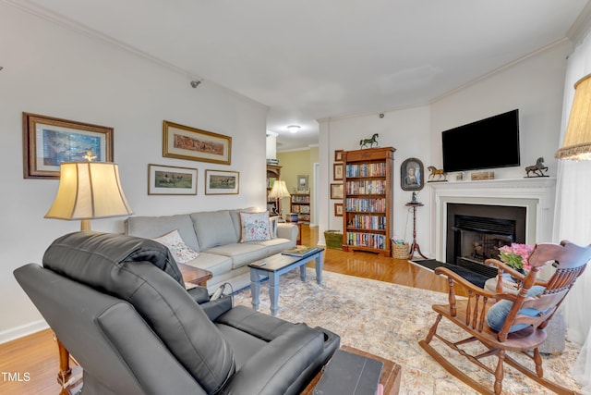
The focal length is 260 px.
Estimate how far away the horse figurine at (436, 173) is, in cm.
417.6
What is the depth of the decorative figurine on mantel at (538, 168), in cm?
272.9
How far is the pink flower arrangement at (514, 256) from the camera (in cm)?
183.6
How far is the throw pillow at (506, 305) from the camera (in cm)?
148.5
